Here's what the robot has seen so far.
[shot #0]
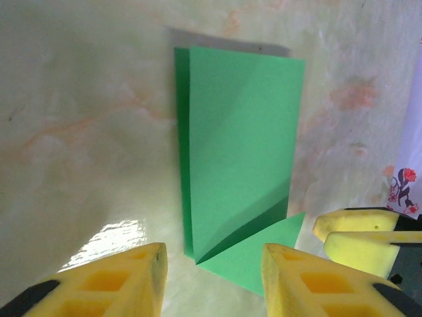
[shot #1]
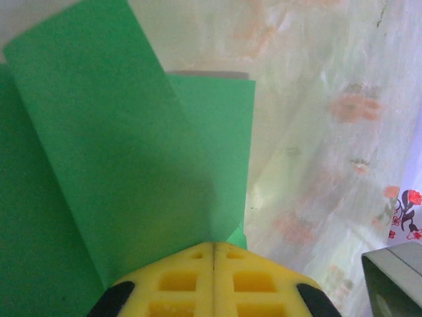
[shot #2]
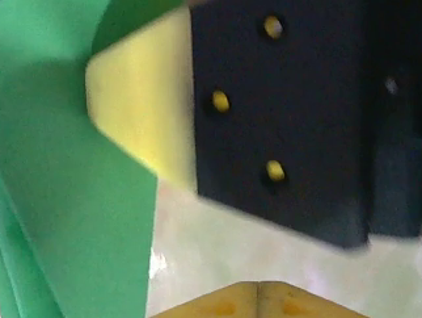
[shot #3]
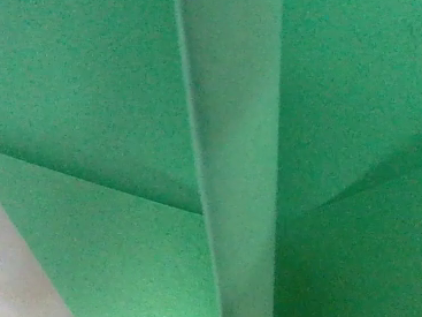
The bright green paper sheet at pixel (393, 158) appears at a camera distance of 2.8 inches.
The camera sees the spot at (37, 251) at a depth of 3.4 inches.
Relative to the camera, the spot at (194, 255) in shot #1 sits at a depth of 3.2 inches.
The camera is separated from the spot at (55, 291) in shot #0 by 2.4 inches.
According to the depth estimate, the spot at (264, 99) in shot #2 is 3.7 inches from the camera.
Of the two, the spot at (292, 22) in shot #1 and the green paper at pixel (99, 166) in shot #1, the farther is the spot at (292, 22) in shot #1.
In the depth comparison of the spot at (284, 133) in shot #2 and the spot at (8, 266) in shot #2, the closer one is the spot at (284, 133) in shot #2.
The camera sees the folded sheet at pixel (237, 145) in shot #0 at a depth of 5.5 inches.
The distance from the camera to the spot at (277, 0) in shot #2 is 3.5 inches.
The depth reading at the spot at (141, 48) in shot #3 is 3.1 inches.
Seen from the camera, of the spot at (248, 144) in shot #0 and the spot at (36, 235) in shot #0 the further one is the spot at (248, 144) in shot #0.
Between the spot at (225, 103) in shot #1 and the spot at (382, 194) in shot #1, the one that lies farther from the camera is the spot at (382, 194) in shot #1.
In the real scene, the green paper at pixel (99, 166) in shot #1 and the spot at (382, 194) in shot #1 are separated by 16.0 inches, point to point.
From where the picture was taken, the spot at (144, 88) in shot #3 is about 3.1 inches away.
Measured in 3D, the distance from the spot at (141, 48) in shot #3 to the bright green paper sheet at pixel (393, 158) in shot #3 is 1.8 inches.
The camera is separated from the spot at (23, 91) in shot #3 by 3.3 inches.
